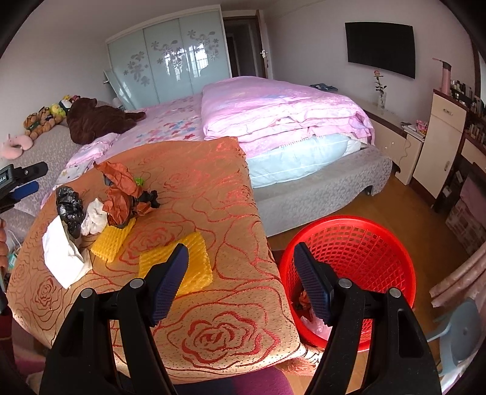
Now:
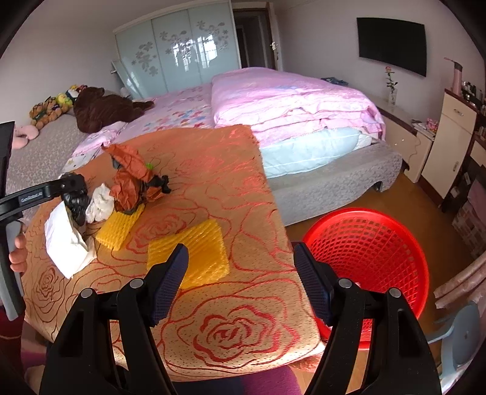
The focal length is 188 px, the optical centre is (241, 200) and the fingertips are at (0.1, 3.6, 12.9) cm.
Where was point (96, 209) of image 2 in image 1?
[91, 223]
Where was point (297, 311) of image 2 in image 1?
[277, 316]
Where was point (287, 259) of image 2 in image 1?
[267, 268]
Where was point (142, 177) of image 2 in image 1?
[132, 193]
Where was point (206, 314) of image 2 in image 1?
[192, 319]
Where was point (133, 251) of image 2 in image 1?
[126, 262]
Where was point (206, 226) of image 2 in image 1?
[191, 239]
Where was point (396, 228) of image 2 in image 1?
[382, 233]
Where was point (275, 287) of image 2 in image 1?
[256, 295]
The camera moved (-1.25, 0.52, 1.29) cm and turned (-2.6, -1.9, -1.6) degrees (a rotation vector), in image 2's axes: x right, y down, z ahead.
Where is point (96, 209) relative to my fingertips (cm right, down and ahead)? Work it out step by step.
Same point in image 1: (91, 223)
Lens distortion: too large to triangulate
Depth ≈ 20.6 cm
Right of the camera ≈ -20.4 cm
Down from the camera ≈ 1.3 cm
From the fingertips = (right, down, depth) − fingertips = (-20.4, 1.3, 20.6) − (0.1, 3.6, 12.9) = (-20.5, -2.3, 7.7) cm
Between the fingers? no
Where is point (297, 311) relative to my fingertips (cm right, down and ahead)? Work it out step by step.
Same point in image 1: (277, 316)
Lens distortion: too large to triangulate
Depth ≈ 12.8 cm
Right of the camera ≈ 4.6 cm
Down from the camera ≈ 9.0 cm
From the fingertips = (right, down, depth) − fingertips = (4.6, 9.0, 12.8) − (0.1, 3.6, 12.9) = (4.5, 5.4, -0.1) cm
Between the fingers? no
